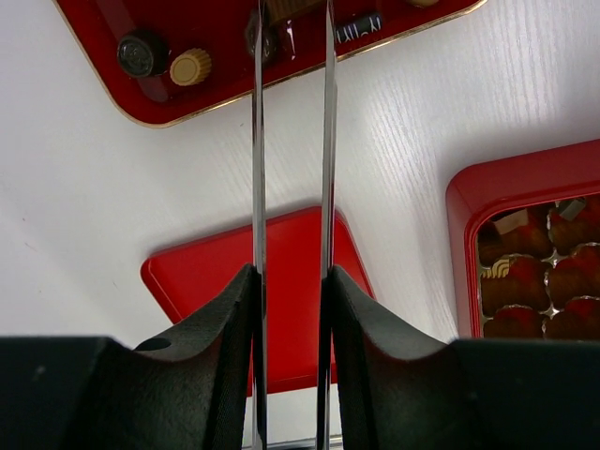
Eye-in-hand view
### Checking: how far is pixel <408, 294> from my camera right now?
Around 30.8 cm.

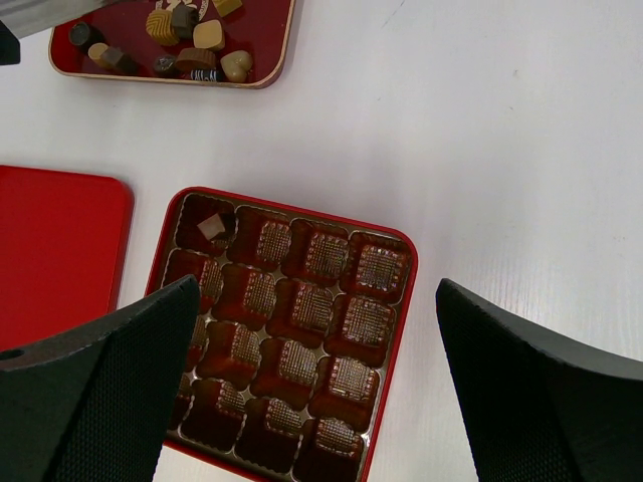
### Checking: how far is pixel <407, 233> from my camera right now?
Around 30.7 cm.

